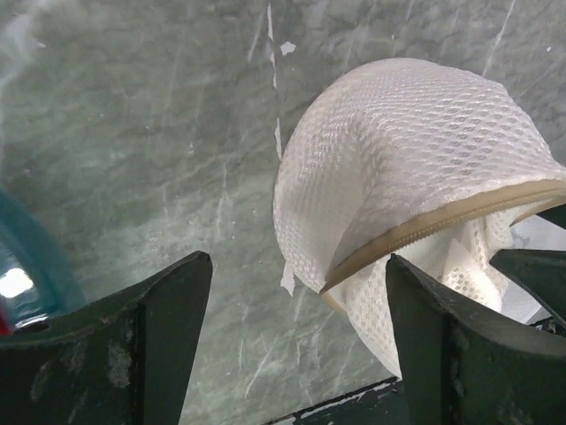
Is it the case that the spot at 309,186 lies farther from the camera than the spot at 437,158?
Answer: Yes.
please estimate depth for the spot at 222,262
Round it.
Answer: Around 23 centimetres.
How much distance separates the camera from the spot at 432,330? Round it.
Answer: Around 9 centimetres.
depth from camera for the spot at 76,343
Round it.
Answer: Around 7 centimetres.
